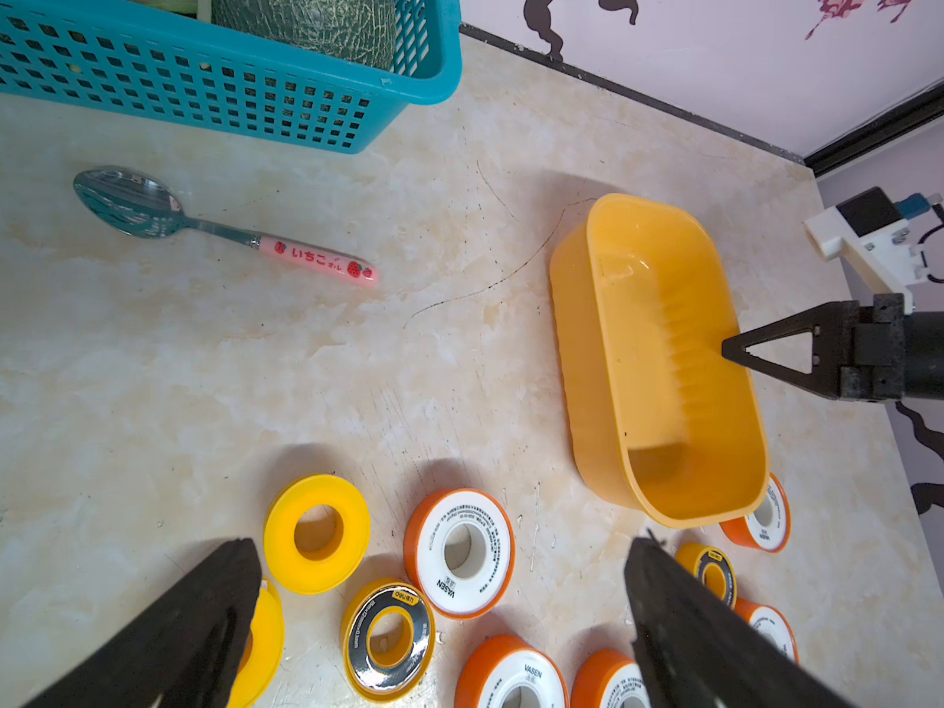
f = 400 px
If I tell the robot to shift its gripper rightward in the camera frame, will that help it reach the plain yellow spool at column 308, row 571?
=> no
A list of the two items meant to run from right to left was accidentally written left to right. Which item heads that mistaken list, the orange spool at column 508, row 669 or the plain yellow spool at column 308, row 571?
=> the plain yellow spool
